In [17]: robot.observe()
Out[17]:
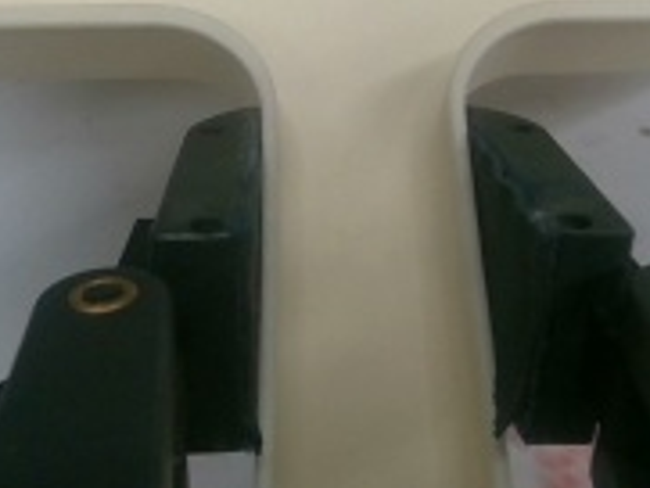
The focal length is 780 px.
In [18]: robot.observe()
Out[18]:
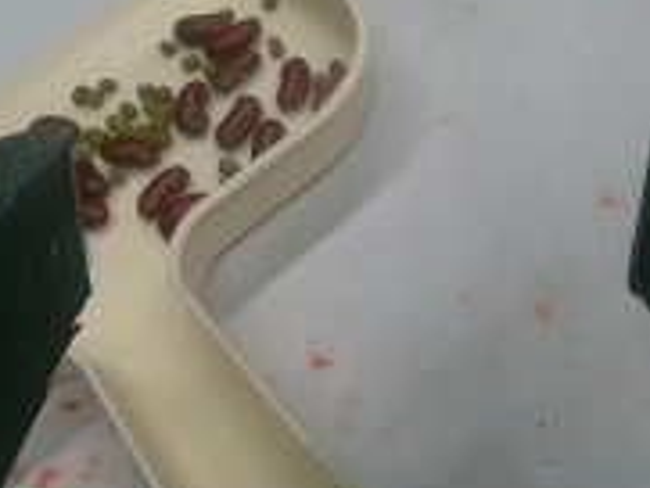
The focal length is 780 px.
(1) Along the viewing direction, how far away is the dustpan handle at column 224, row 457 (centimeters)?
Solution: 15.5
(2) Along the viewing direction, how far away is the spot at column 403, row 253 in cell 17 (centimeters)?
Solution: 10.4
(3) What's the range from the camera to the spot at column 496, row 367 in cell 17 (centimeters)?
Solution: 8.8
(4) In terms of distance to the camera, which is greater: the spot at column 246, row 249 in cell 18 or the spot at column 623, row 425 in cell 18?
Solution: spot at column 246, row 249 in cell 18
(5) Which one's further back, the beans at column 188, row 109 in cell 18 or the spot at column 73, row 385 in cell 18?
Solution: beans at column 188, row 109 in cell 18
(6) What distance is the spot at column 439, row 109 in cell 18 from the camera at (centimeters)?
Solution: 18.7
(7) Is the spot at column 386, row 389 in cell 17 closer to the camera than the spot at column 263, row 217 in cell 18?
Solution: yes
